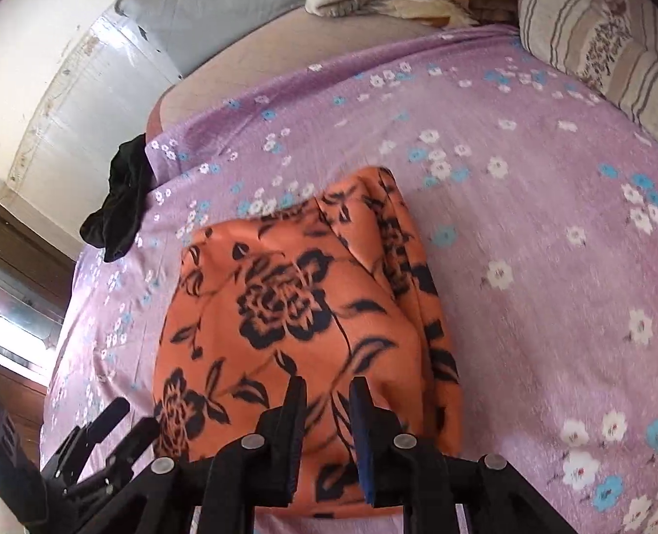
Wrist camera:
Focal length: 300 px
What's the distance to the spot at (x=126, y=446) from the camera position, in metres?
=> 0.142 metres.
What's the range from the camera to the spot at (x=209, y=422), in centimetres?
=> 14.7 centimetres.
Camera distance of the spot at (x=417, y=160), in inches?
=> 11.5 inches.
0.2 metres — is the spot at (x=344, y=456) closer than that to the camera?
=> Yes.
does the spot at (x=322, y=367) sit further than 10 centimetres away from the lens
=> Yes.
